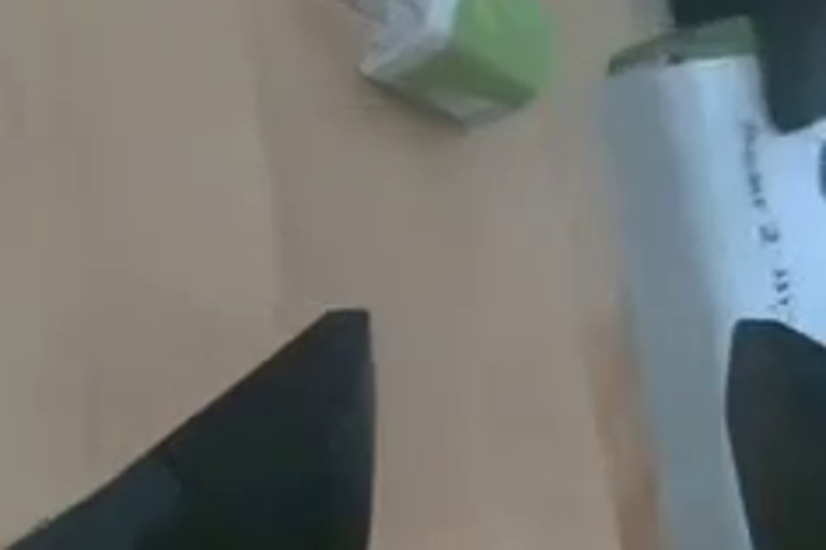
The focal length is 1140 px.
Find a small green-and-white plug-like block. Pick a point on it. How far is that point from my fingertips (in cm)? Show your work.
Where the fingertips would meet: at (551, 390), depth: about 10.9 cm
Small green-and-white plug-like block: at (460, 33), depth: about 27.9 cm
Forward = object depth - fingertip depth = 27.9 - 10.9 = 17.0 cm
Right of the fingertips: about -0.6 cm
Down from the fingertips: about -5.8 cm
Distance = sqrt(forward^2 + right^2 + down^2) = sqrt(17.0^2 + (-0.6)^2 + (-5.8)^2) = 18.0 cm
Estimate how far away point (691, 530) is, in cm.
13.1
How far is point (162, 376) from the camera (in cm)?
24.9
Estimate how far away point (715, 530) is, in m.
0.128
